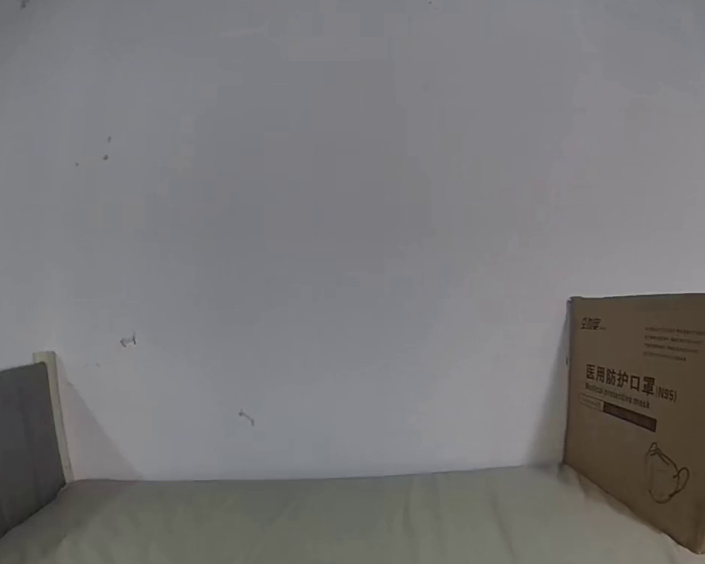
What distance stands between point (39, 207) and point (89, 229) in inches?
8.93

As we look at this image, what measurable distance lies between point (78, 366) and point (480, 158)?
1.287 m

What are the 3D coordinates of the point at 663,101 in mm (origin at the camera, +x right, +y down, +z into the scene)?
(1087, -750, 1219)

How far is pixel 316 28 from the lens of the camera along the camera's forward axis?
118.5cm

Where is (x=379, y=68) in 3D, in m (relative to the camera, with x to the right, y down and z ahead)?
(0.067, -0.641, 1.178)

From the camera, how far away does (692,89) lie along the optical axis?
1233mm

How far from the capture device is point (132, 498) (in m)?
0.876

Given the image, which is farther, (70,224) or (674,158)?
(674,158)

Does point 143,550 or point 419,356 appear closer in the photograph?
point 143,550

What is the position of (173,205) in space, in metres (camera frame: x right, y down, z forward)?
(-0.489, -0.230, 1.118)

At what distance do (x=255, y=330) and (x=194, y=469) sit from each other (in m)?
0.427

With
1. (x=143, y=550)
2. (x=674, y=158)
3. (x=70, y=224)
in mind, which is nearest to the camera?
(x=143, y=550)

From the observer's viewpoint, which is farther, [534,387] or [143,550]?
[534,387]

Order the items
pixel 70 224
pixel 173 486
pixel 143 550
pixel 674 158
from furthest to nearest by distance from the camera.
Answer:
pixel 674 158 → pixel 70 224 → pixel 173 486 → pixel 143 550

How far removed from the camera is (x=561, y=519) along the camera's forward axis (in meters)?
0.706

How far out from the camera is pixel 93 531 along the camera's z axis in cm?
68.2

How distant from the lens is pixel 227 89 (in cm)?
115.4

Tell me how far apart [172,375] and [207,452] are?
23.4cm

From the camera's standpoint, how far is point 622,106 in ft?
3.960

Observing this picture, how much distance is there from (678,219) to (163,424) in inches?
69.30

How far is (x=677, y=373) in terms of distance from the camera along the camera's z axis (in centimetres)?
66.8

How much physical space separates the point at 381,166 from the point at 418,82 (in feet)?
0.981

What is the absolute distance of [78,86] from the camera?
114.1 centimetres
